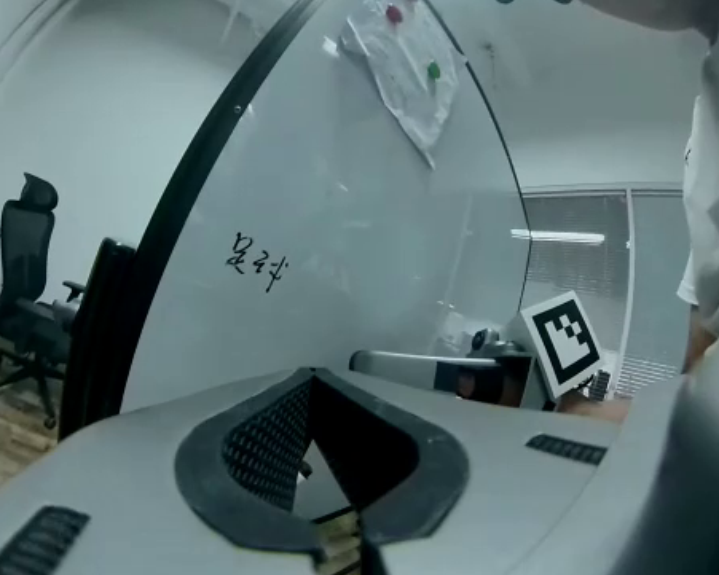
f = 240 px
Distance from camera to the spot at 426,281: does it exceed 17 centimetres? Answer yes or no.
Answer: yes
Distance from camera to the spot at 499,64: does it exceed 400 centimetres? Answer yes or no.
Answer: no
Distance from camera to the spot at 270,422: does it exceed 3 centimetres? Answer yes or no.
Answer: yes
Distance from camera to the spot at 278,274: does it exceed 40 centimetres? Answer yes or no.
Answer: no
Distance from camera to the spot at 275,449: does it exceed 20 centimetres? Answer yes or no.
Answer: no
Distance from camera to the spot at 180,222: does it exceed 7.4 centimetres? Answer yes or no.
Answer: yes
